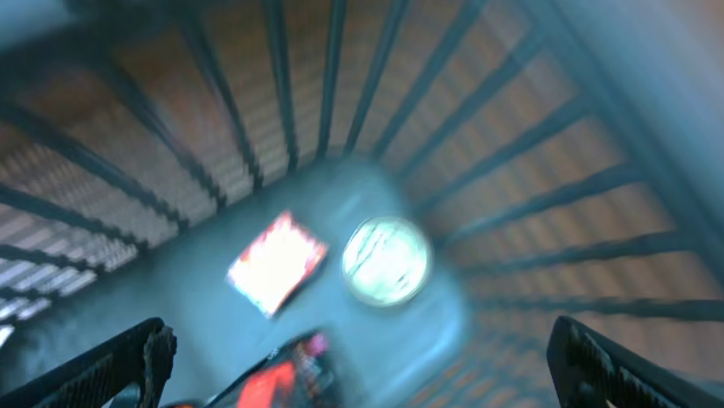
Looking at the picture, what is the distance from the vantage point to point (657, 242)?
16.8 cm

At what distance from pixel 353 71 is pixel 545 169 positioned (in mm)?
133

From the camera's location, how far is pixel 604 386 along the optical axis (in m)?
0.074

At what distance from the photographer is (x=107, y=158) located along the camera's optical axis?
0.183 metres

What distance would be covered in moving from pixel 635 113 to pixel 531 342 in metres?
0.203

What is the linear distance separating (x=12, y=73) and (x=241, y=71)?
8.8cm

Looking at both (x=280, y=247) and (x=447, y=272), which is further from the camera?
(x=447, y=272)

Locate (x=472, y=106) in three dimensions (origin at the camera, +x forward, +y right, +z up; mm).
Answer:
(223, 65, 58)

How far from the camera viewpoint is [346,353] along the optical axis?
0.340m

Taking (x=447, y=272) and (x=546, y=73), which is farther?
(x=447, y=272)

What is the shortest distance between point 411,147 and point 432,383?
0.695 feet

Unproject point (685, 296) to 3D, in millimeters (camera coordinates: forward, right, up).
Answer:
(169, 146, -42)

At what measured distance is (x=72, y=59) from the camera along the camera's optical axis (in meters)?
0.127

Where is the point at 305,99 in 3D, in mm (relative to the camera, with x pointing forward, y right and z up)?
(248, -37, 69)

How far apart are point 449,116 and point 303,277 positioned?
0.174 meters

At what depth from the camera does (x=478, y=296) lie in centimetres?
33.5

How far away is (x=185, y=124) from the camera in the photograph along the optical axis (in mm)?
198

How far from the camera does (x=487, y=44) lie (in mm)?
194

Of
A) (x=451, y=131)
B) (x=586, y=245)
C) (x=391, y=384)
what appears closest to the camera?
(x=586, y=245)

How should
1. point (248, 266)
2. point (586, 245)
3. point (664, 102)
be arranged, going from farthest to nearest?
point (248, 266), point (586, 245), point (664, 102)

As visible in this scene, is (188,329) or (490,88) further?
(188,329)

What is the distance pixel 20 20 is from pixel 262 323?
0.902 feet

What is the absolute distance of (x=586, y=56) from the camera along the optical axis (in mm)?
157
